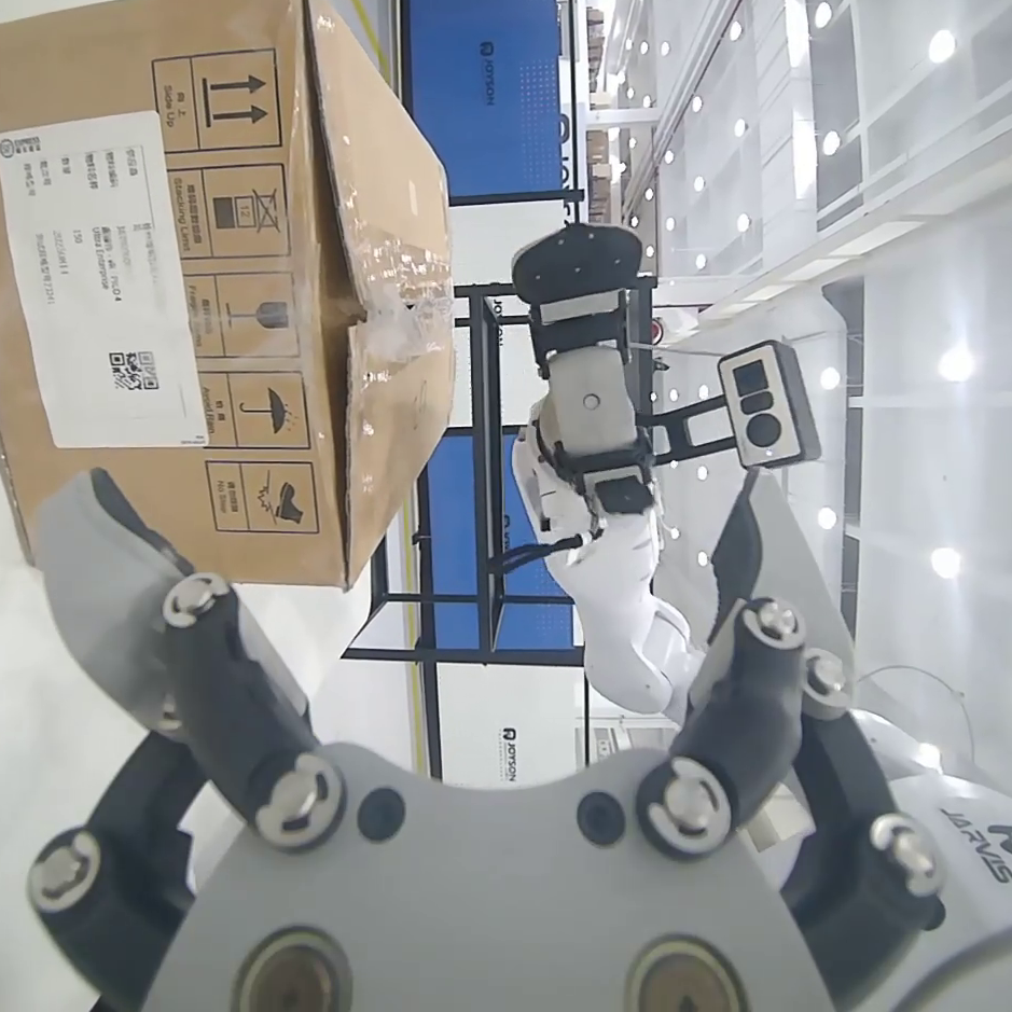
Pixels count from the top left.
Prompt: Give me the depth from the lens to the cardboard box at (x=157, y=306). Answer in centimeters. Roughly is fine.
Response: ~20 cm

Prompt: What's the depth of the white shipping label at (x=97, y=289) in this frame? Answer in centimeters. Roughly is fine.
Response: ~20 cm

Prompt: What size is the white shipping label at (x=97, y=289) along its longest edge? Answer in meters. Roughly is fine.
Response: ~0.13 m

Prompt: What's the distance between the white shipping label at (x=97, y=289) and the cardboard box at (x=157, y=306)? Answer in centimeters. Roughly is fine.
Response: ~3 cm

